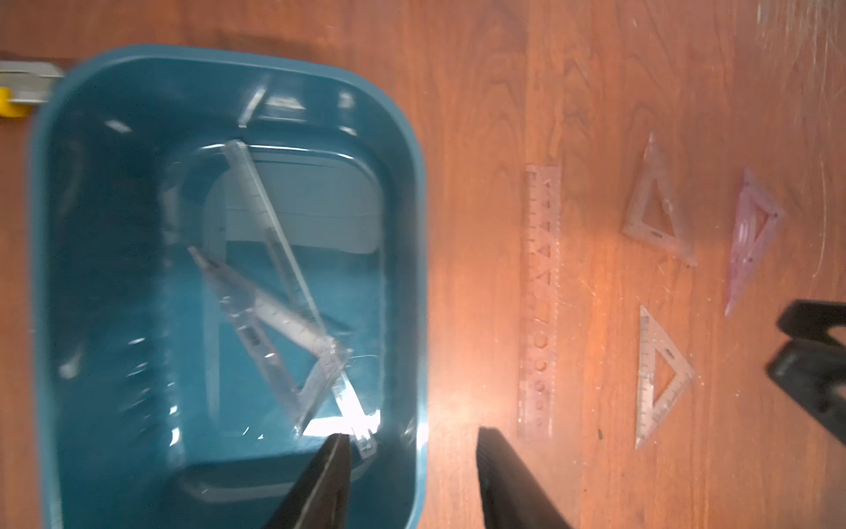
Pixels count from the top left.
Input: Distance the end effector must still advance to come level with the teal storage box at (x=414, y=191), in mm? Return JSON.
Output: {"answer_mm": 90}
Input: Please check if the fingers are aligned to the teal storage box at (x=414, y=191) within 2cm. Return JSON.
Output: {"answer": false}
